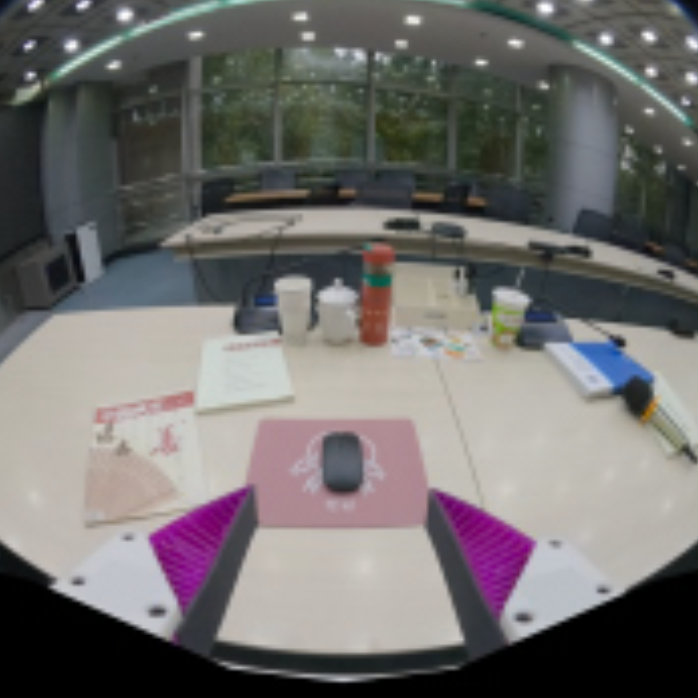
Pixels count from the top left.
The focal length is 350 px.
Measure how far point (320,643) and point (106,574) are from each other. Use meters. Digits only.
0.327

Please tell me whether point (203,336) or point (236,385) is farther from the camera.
point (203,336)

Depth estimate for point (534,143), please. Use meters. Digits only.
4.648

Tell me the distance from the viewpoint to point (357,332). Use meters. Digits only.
0.852

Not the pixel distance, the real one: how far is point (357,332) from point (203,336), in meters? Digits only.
0.382

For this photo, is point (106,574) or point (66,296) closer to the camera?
point (106,574)

